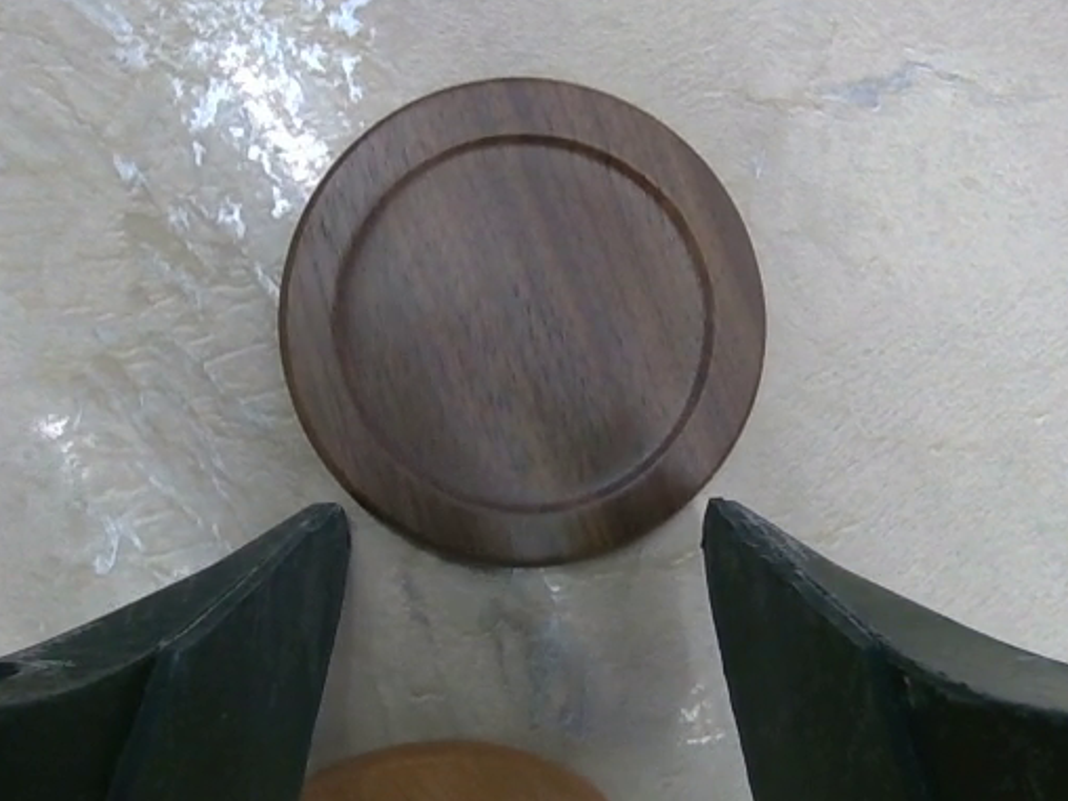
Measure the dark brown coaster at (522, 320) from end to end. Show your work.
Physical size ≈ 8.9 cm
Endpoints: (522, 80), (522, 564)
Size in pixels = 564 − 80 = 484 px
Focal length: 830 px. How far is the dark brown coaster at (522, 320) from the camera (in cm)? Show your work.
Depth = focal length × physical size ÷ size in pixels = 830 × 8.9 ÷ 484 = 15.3 cm
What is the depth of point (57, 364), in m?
0.147
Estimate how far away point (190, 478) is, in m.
0.150
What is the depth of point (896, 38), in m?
0.167
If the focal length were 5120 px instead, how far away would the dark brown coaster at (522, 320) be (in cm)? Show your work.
Depth = focal length × physical size ÷ size in pixels = 5120 × 8.9 ÷ 484 = 94.1 cm
